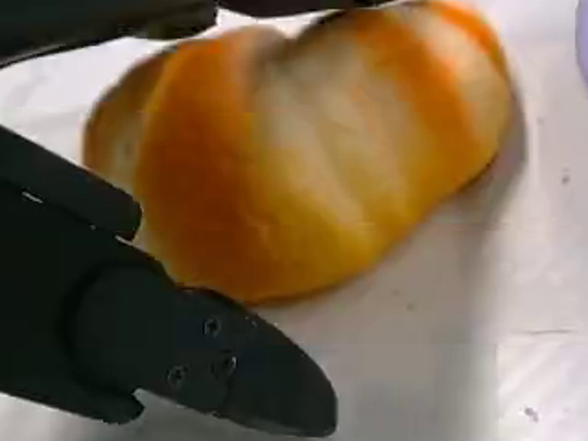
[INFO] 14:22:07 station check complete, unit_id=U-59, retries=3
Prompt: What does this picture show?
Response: It shows a golden-brown bread roll on a pale surface, with the black fingers of a gripper close to it.

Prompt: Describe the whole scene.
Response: A shiny, golden-brown piece of bread with paler bands sits on a whitish surface. Black gripper parts come in from the left and along the top edge, and one finger has small screws in it. A bit of something pale purple shows at the upper right edge.

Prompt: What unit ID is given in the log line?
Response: U-59

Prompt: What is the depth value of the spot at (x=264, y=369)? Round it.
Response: 4 in

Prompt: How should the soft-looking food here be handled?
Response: Grip it gently so that it doesn't get squashed or torn.

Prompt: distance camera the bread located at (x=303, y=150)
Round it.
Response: 6 in

